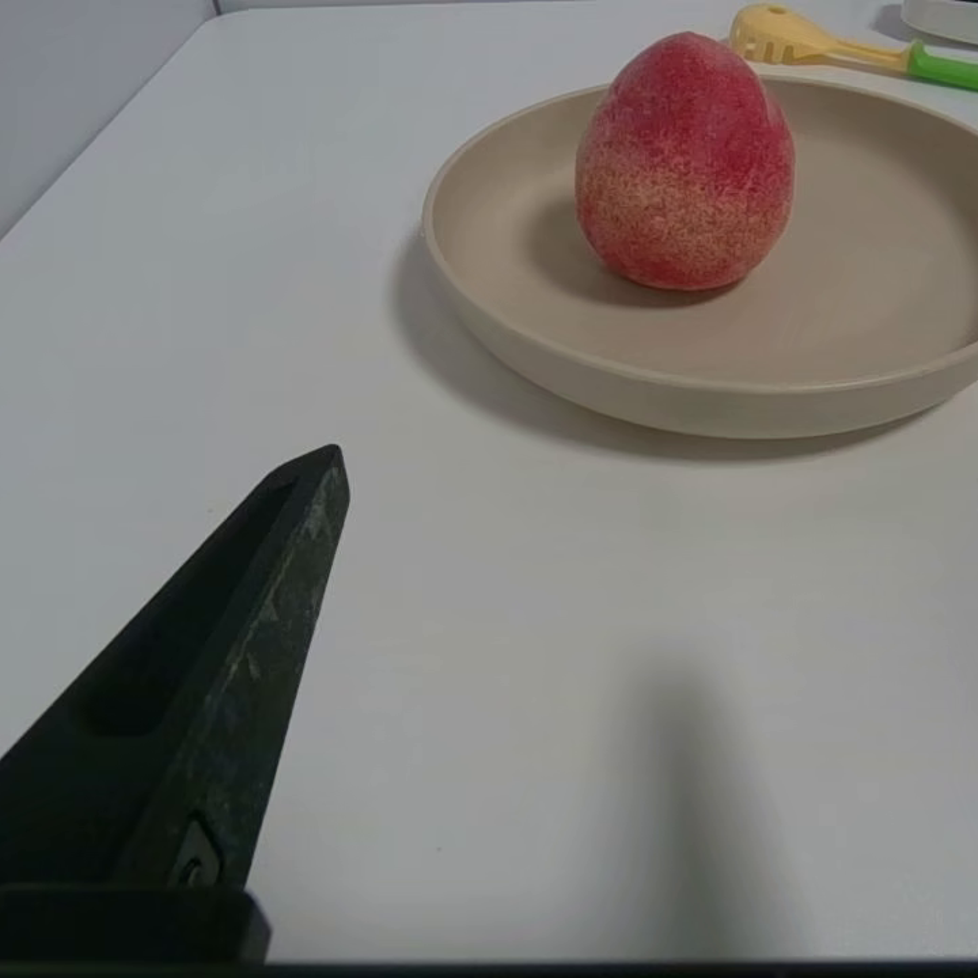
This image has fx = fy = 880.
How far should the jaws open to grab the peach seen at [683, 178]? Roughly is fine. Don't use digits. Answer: Sixty-nine millimetres
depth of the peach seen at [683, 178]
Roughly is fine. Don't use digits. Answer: Two hundred sixty millimetres
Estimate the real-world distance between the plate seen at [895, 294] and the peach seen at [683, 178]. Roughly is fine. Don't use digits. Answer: Ninety millimetres
